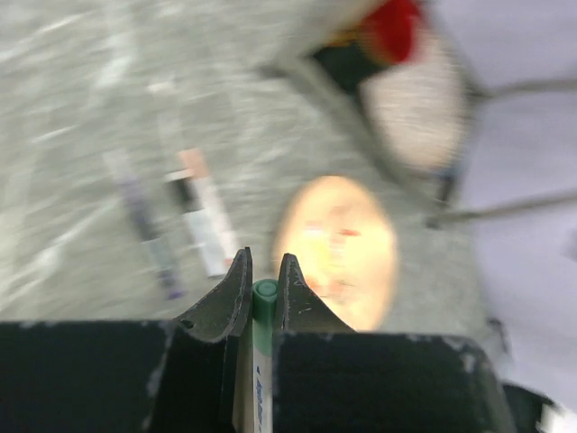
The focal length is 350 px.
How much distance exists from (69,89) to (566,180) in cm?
76.5

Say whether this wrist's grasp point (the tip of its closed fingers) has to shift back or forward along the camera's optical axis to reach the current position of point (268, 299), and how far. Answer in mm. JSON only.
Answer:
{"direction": "back", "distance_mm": 47}

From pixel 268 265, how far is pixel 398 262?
458mm

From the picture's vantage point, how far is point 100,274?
289mm

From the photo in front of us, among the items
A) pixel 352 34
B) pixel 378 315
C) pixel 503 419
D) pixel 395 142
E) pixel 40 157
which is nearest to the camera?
pixel 503 419

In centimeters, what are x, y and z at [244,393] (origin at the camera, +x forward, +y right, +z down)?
(7.1, -0.9, 3.5)

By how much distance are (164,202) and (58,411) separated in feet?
1.04

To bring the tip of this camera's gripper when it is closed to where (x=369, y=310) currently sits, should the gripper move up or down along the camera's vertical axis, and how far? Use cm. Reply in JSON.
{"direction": "down", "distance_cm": 10.2}

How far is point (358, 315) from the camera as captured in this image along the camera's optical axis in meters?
0.45

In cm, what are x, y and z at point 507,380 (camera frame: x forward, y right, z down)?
(72.9, 45.9, 33.7)

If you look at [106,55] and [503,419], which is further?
[106,55]

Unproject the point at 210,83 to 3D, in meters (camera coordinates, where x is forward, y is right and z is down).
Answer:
(0.381, -0.083, -0.147)

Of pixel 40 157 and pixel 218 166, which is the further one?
pixel 218 166

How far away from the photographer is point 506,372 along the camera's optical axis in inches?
28.69

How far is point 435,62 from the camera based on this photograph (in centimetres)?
60.5

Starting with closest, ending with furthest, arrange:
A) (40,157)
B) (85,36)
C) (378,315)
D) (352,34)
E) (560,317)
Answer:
(40,157), (85,36), (352,34), (378,315), (560,317)

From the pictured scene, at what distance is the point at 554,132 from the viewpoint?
63.5 cm

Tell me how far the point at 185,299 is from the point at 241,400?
0.923ft

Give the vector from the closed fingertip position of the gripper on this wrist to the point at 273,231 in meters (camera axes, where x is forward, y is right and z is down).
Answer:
(0.255, -0.010, -0.003)

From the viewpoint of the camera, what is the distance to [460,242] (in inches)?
26.69

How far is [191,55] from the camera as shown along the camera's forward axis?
0.37m

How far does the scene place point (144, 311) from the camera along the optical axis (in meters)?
0.31

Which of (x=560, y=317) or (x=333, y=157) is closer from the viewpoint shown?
(x=333, y=157)

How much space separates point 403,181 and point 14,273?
19.44 inches

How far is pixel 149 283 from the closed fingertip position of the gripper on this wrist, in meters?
0.20

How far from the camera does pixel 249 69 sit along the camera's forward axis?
0.42m

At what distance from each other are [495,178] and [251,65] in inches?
22.28
